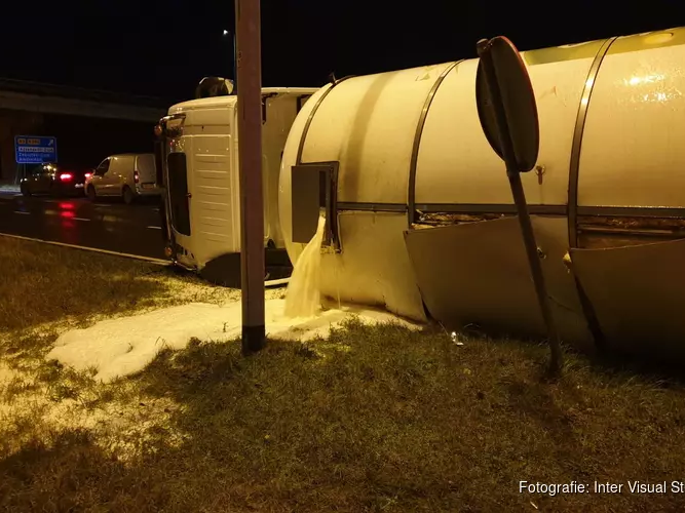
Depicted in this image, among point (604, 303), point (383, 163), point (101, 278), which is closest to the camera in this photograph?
point (604, 303)

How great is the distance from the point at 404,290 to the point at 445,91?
5.73 ft

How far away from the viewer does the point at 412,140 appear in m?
5.12

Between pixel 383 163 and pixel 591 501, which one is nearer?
pixel 591 501

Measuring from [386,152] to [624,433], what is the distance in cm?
294

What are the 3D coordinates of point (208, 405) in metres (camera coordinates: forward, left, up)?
(4.10, 0.90, -1.00)

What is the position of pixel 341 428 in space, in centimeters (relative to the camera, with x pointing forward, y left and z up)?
(366, 1, -103)

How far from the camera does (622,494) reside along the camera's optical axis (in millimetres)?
2940

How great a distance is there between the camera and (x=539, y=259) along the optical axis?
416 centimetres

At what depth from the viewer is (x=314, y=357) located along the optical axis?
4.74 meters

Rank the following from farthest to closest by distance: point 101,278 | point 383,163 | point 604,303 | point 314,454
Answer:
point 101,278
point 383,163
point 604,303
point 314,454

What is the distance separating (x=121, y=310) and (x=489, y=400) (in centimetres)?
454

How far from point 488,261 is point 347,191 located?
1620 millimetres

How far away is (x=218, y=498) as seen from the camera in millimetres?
3068

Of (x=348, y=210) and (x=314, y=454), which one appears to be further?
(x=348, y=210)

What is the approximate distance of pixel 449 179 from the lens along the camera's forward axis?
478 centimetres

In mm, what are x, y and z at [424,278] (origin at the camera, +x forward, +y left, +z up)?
(5057, -681, -183)

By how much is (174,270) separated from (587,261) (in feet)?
21.4

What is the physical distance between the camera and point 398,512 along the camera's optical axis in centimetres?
291

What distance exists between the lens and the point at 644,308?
4003 mm

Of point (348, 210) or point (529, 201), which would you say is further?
point (348, 210)

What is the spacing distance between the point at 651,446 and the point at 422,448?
1.22 m

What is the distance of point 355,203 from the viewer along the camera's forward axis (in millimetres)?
5566
